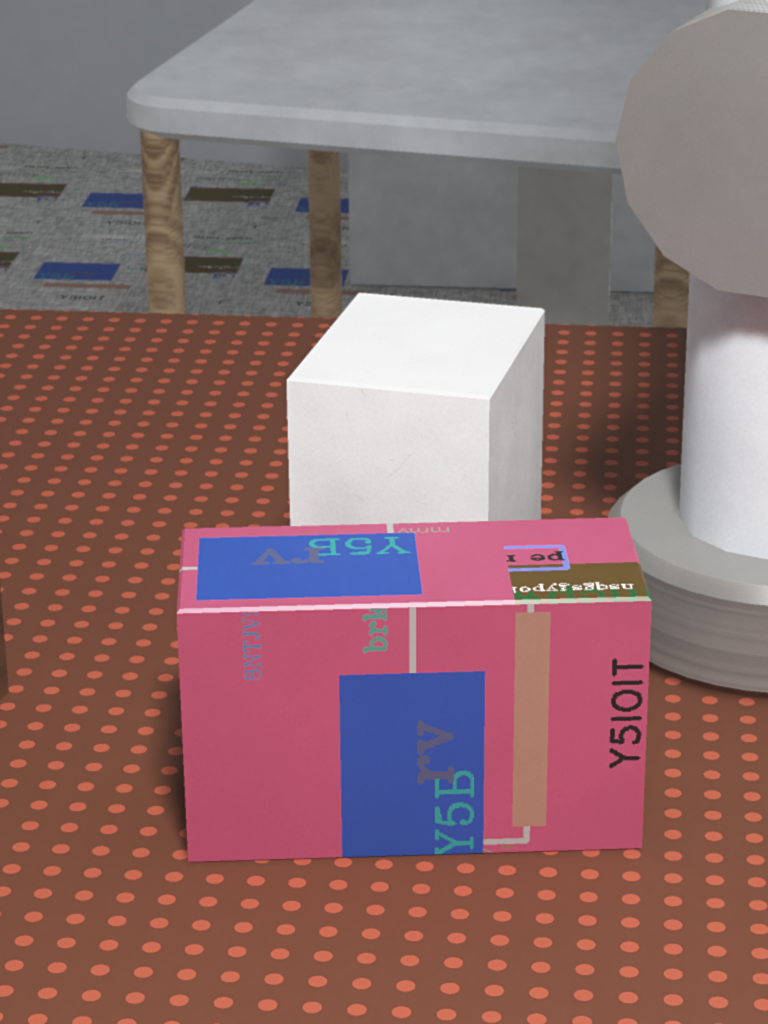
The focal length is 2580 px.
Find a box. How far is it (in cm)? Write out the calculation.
Position in the image: (413, 689)
Opposite edges: (181, 695), (647, 683)
Size in the image = sqrt((647 - 181)^2 + (695 - 683)^2) = 466 px
Physical size: about 11.4 cm
Depth = focal length * physical size / size in the image = 2580 * 11.4 / 466 = 63.1 cm
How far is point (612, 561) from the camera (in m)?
0.641
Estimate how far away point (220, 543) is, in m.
0.652
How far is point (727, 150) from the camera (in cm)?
67.0
